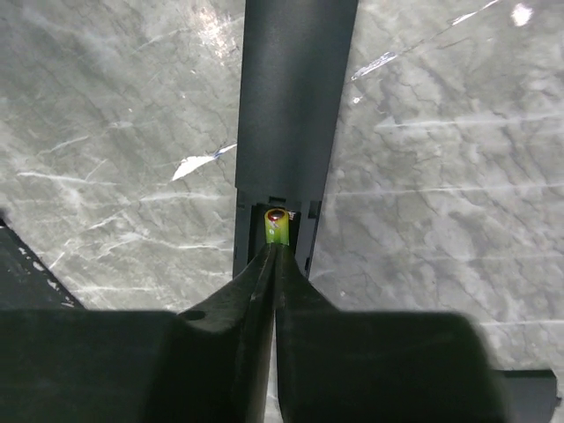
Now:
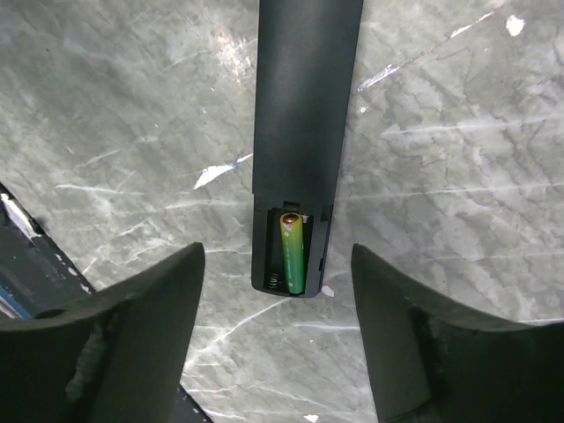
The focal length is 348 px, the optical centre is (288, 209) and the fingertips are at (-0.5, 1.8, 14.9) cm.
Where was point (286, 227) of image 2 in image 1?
[271, 224]
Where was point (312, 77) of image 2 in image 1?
[303, 63]
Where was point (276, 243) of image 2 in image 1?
[259, 240]
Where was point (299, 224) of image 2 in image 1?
[285, 221]
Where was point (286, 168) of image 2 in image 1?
[272, 161]
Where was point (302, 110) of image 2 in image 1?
[291, 99]
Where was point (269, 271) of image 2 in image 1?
[251, 269]
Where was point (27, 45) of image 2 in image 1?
out of view
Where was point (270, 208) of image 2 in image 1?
[255, 203]
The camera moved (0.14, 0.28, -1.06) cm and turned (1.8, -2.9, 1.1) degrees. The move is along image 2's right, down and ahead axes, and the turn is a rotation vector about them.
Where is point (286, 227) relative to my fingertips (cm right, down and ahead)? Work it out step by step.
Match in image 1: (271, 224)
Lens distortion: small
With the camera's turn undone = (271, 224) rotated by (-1.8, 2.9, -1.1) degrees = (289, 235)
Disparity in y = 235 − 227 = 8 px, too small to triangulate
Depth by eye ≈ 16.0 cm
Right of the camera = (x − centre x) × depth / focal length = (286 − 288) × 16.0 / 348 = -0.1 cm
Down from the camera = (y − centre y) × depth / focal length = (227 − 209) × 16.0 / 348 = 0.8 cm
From the fingertips = (right, down, depth) − fingertips = (-0.1, 0.8, 16.0) − (-0.5, 1.8, 14.9) = (0.4, -1.0, 1.1) cm
Is that point where the fingertips would close? maybe
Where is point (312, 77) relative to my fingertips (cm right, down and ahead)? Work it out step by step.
Match in image 1: (303, 63)
Lens distortion: small
With the camera's turn undone = (303, 63) rotated by (-1.8, 2.9, -1.1) degrees = (318, 75)
Disparity in x = 318 − 312 = 6 px, too small to triangulate
Depth by eye ≈ 13.4 cm
Right of the camera = (x − centre x) × depth / focal length = (312 − 288) × 13.4 / 348 = 0.9 cm
Down from the camera = (y − centre y) × depth / focal length = (77 − 209) × 13.4 / 348 = -5.1 cm
From the fingertips = (right, down, depth) − fingertips = (0.9, -5.1, 13.4) − (-0.5, 1.8, 14.9) = (1.4, -6.9, -1.5) cm
Is that point where the fingertips would close? no
